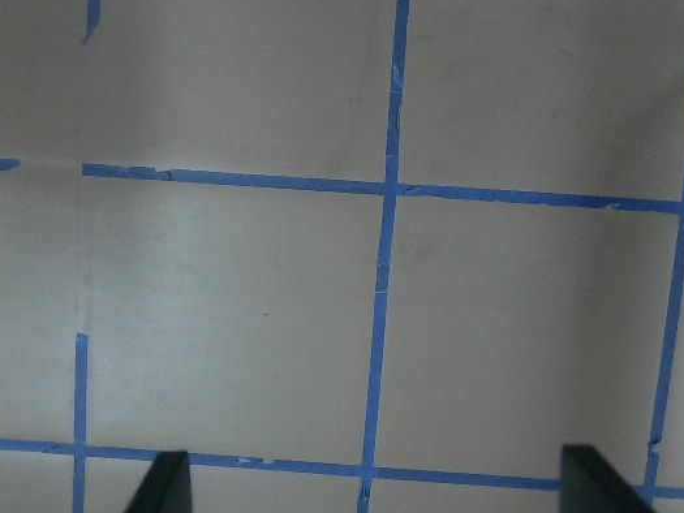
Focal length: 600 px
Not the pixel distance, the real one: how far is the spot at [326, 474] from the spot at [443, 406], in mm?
They're about 116 mm apart.
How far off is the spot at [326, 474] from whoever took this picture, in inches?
Somewhere near 20.5 in.
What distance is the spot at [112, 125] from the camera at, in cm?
Its depth is about 48.2 cm.
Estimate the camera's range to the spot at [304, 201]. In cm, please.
Looks like 49.0 cm.
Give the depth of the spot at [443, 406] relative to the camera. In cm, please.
I'd estimate 51.3 cm.
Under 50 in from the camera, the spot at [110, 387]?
yes
